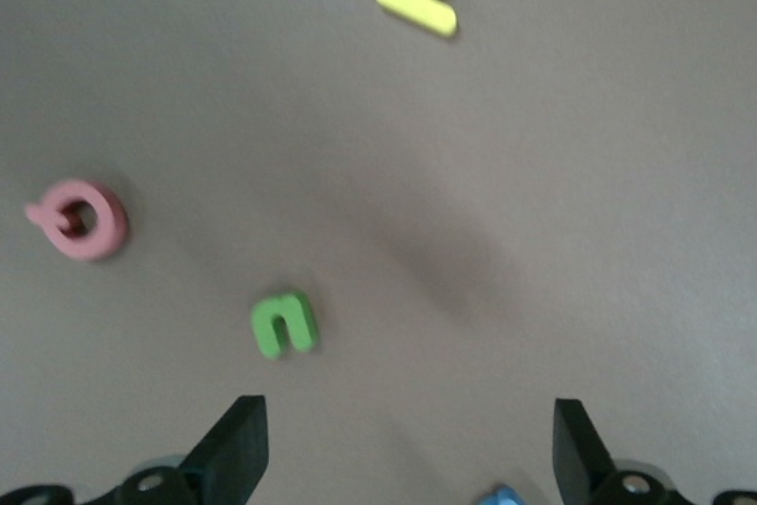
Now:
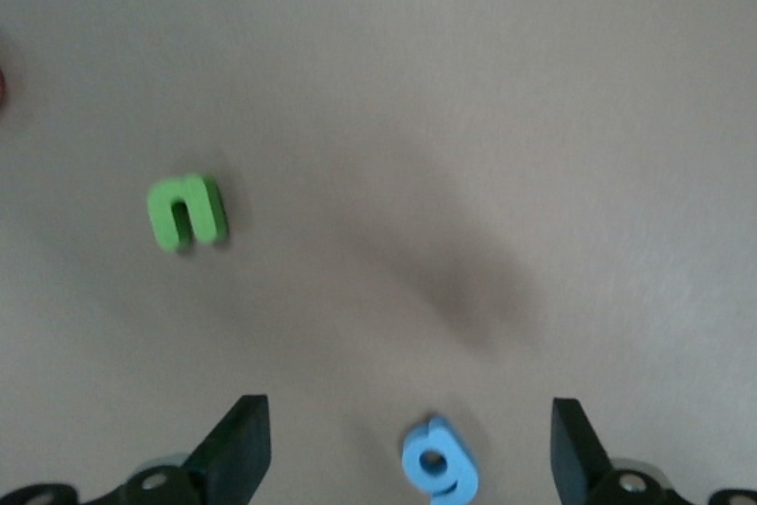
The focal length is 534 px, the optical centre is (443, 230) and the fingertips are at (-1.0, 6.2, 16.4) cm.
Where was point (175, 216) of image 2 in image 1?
[275, 329]
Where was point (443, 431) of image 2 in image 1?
[511, 502]
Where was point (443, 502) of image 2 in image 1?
out of view
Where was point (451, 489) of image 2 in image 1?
out of view
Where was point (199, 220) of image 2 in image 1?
[296, 332]
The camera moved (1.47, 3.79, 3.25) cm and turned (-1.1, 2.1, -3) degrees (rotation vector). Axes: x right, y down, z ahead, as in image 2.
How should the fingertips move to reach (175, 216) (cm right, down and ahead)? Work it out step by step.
Same point in image 1: (275, 329)
Lens distortion: small
Without the rotation = (275, 329) rotated by (1.1, -2.1, 3) degrees = (249, 310)
Disparity in y = 310 - 216 = 94 px
Pixels from centre = 310 - 230 = 80 px
Depth = (focal length * move down - pixels from centre * move ahead) / disparity = (534 * 3.79 - 80 * 3.25) / 94 = (2023.86 - 260) / 94 = 1763.86 / 94 = 18.8 cm
Right of the camera = (x - centre x) * depth / focal length = (175 - 443) * 18.8 / 534 = -9.4 cm
Down from the camera = (y - centre y) * depth / focal length = (216 - 230) * 18.8 / 534 = -0.5 cm
From the fingertips = (right, down, depth) - fingertips = (-9.4, -0.5, 18.8) - (-1.0, 6.2, 16.4) = (-8.4, -6.7, 2.4) cm
Between the fingers? no
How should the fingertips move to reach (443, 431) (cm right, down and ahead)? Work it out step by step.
Same point in image 1: (511, 502)
Lens distortion: small
Without the rotation = (511, 502) rotated by (1.1, -2.1, 3) degrees = (477, 491)
Disparity in y = 491 - 431 = 60 px
Pixels from centre = 491 - 230 = 261 px
Depth = (focal length * move down - pixels from centre * move ahead) / disparity = (534 * 3.79 - 261 * 3.25) / 60 = (2023.86 - 848.25) / 60 = 1175.61 / 60 = 19.6 cm
Right of the camera = (x - centre x) * depth / focal length = (443 - 443) * 19.6 / 534 = 0.0 cm
Down from the camera = (y - centre y) * depth / focal length = (431 - 230) * 19.6 / 534 = 7.4 cm
From the fingertips = (right, down, depth) - fingertips = (0.0, 7.4, 19.6) - (-1.0, 6.2, 16.4) = (1.0, 1.2, 3.2) cm
Between the fingers? no
